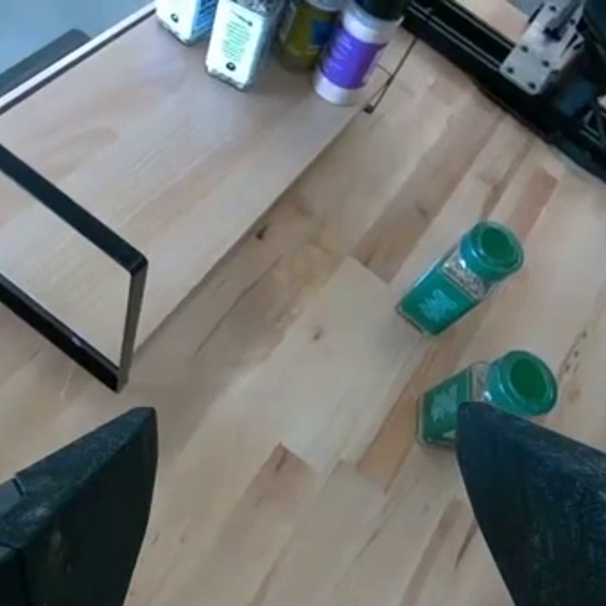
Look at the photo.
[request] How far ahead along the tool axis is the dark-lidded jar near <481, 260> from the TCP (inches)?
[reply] about 12.1 in
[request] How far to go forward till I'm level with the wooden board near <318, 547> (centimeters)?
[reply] about 23.0 cm
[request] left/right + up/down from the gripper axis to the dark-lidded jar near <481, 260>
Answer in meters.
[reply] 0.155 m right, 0.041 m down
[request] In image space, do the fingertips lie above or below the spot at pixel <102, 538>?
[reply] above
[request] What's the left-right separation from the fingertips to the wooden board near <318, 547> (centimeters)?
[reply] 3.8 cm right
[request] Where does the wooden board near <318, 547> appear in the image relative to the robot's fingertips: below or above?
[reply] below
